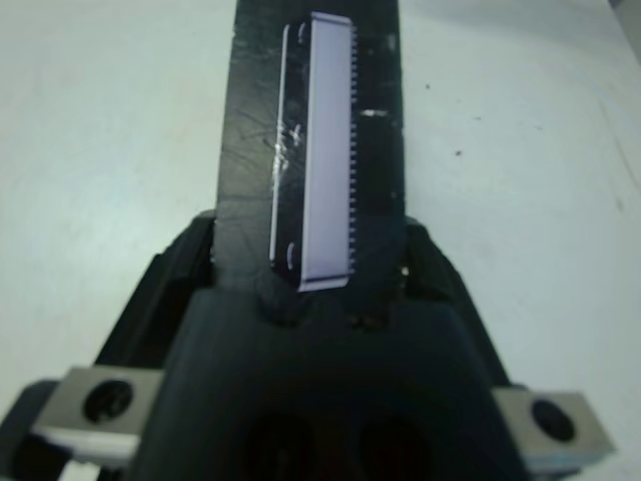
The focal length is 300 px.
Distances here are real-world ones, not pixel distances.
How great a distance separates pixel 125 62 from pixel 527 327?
22.6cm

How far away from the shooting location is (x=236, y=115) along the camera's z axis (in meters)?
0.09

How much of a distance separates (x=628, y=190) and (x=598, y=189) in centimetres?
2.0

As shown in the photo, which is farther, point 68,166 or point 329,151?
point 68,166

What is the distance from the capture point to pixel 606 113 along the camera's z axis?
0.17m

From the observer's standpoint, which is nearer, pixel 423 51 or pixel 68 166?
pixel 68 166

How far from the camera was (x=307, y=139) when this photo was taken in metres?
0.09

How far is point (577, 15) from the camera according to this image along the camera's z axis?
7.96 inches

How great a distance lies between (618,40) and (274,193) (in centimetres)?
28.9

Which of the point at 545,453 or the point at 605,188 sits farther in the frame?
the point at 605,188

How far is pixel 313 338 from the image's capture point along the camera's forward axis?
52mm

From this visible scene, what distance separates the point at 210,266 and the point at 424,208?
0.10 metres

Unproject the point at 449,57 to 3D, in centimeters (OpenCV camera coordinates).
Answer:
(8.7, -10.9, 17.4)

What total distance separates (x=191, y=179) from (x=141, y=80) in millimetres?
65

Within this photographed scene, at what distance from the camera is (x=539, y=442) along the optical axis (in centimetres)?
4.4

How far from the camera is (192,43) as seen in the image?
160 mm

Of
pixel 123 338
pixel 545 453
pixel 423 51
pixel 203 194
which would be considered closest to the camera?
pixel 545 453

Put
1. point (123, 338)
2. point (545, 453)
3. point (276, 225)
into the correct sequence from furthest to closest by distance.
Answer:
1. point (276, 225)
2. point (123, 338)
3. point (545, 453)

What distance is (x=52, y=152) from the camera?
0.432 ft

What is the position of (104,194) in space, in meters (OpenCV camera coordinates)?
(-0.085, -0.020, 0.126)

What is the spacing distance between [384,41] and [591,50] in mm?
195

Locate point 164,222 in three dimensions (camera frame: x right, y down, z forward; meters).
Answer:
(-0.058, -0.008, 0.123)

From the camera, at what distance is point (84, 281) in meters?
0.11
